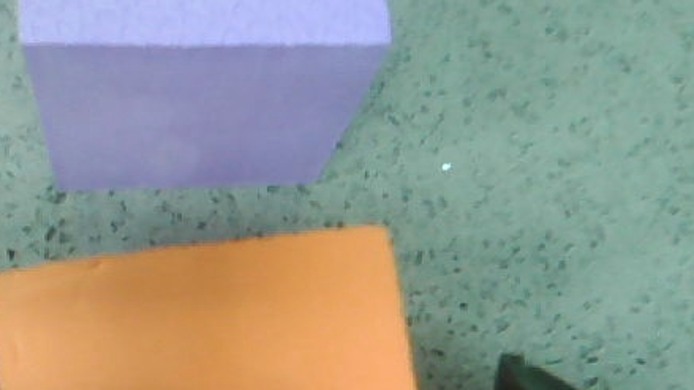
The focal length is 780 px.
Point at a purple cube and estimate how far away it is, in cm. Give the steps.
Position in the image: (204, 35)
Endpoints: (21, 43), (388, 43)
Size in pixels = 388 − 21 = 367 px
Real size ≈ 5.6 cm
Distance from the camera = focal length × real size ÷ size in pixels = 780 × 5.6 ÷ 367 = 11.9 cm
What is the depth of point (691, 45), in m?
0.208
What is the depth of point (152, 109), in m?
0.138
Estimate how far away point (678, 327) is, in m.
0.181
